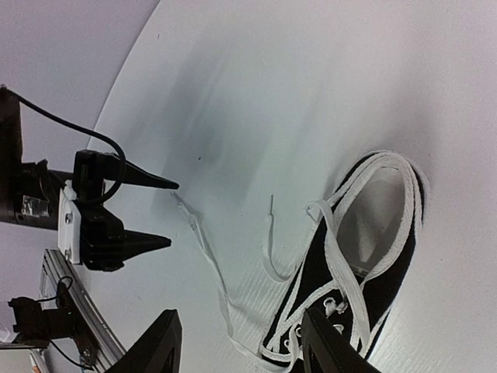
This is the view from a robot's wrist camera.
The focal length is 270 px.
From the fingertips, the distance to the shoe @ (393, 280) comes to 10.0 cm.
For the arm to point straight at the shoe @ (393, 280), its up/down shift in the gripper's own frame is 2.2 cm down.
